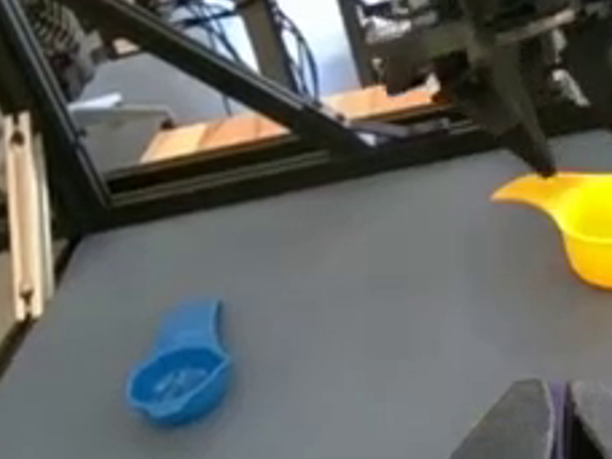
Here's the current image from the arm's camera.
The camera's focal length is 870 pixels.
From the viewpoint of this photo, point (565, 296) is 48 cm away.
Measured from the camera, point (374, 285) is 55 cm away.
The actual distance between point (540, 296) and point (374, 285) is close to 11 cm.
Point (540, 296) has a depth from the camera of 48 cm.
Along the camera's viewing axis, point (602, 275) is 46 cm out.
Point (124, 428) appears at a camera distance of 50 cm.
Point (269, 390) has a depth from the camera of 49 cm.
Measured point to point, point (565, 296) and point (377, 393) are 12 cm apart.
